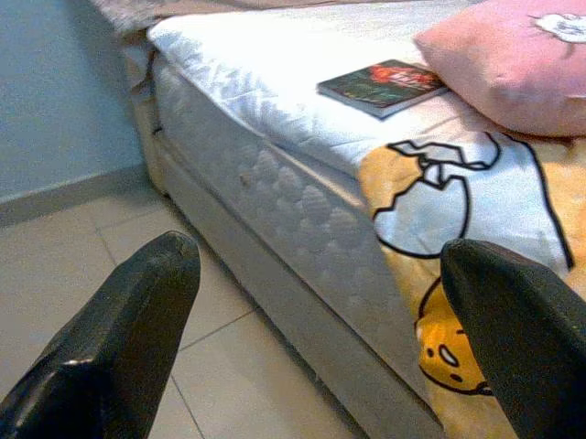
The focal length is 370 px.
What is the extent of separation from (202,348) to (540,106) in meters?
0.816

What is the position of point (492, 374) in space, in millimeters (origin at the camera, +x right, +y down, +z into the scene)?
(45, 35, 84)

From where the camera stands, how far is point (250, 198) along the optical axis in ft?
2.398

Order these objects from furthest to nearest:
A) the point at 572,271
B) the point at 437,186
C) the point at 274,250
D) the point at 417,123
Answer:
the point at 274,250, the point at 417,123, the point at 437,186, the point at 572,271

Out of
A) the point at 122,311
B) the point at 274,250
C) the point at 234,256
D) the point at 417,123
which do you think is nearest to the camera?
the point at 122,311

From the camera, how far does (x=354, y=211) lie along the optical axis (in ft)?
1.643

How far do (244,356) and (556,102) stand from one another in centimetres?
77.2

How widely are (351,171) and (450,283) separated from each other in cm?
40.9

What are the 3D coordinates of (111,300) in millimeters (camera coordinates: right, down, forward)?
(-33, 15, 68)

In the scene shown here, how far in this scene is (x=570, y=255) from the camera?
320 millimetres

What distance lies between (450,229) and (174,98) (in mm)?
767

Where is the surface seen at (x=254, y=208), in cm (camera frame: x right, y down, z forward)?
(-7.5, -1.9, 73.6)

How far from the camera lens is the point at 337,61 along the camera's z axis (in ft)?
2.364

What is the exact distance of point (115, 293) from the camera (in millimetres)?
70

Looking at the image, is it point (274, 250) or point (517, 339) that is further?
point (274, 250)

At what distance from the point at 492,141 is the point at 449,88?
18.7 centimetres

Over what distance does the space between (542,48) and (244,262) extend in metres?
0.676

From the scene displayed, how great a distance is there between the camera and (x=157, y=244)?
0.292ft

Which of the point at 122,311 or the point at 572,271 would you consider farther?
the point at 572,271

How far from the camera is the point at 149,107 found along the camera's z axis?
3.722 ft

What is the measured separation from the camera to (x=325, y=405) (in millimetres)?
796

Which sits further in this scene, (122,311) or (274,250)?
(274,250)

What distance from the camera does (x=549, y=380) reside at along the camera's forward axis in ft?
0.217
